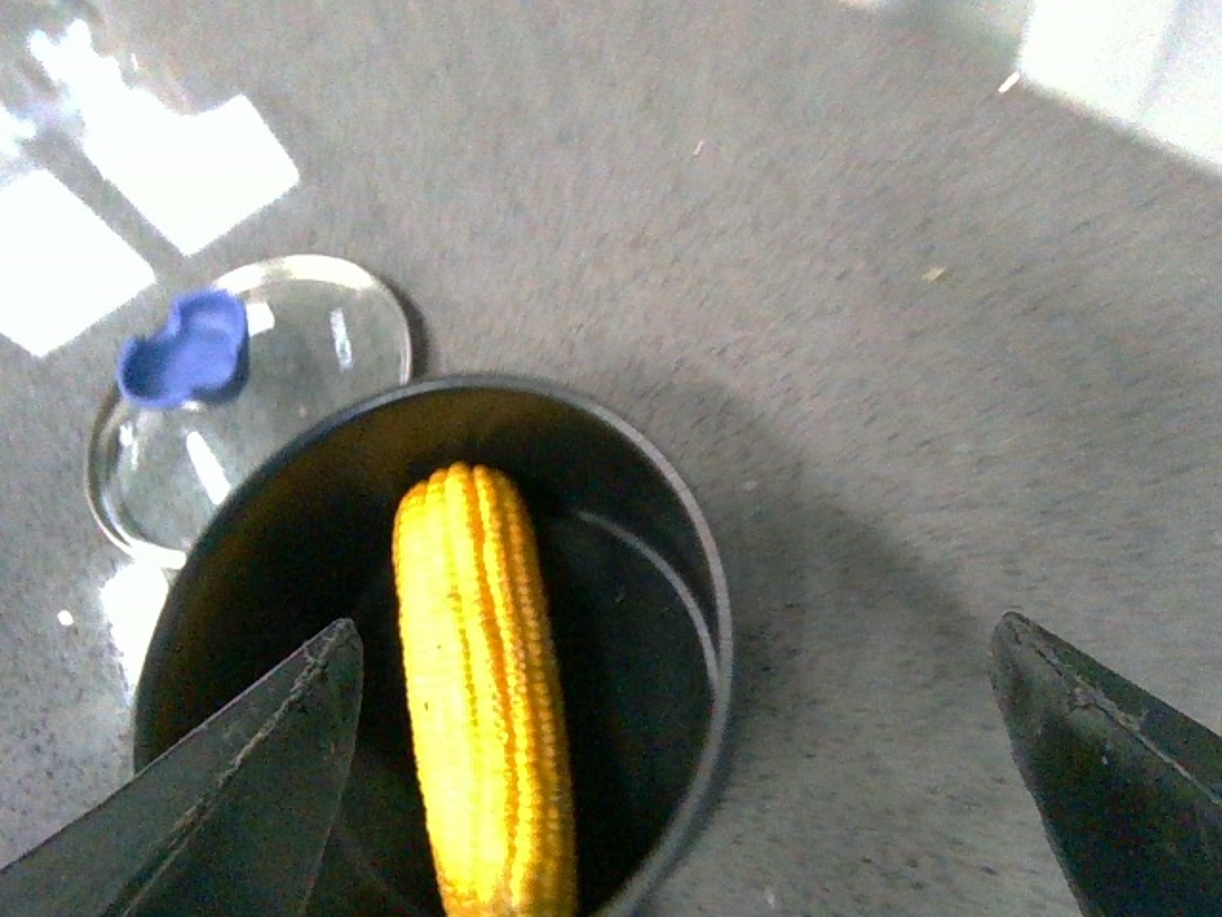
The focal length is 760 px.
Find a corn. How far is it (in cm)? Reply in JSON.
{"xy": [487, 690], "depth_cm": 23.4}
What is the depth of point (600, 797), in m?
0.256
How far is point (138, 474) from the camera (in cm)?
36.4
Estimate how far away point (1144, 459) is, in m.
0.287
